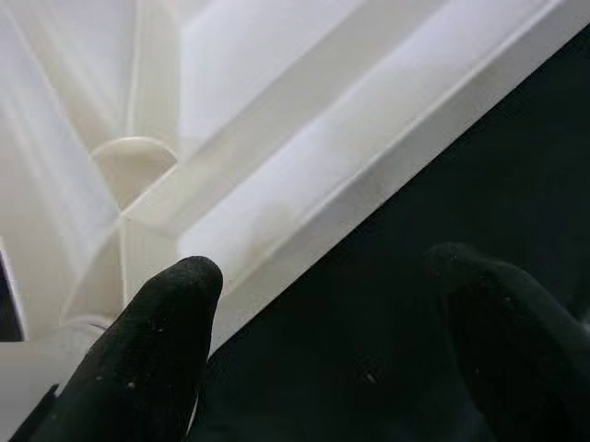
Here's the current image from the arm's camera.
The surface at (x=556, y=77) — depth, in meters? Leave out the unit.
0.174
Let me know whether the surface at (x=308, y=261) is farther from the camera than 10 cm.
yep
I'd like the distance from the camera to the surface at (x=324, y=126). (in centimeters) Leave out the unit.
18.8
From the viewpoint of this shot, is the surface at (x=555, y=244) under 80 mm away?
nope
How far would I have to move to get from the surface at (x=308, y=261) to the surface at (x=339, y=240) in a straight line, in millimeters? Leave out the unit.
19
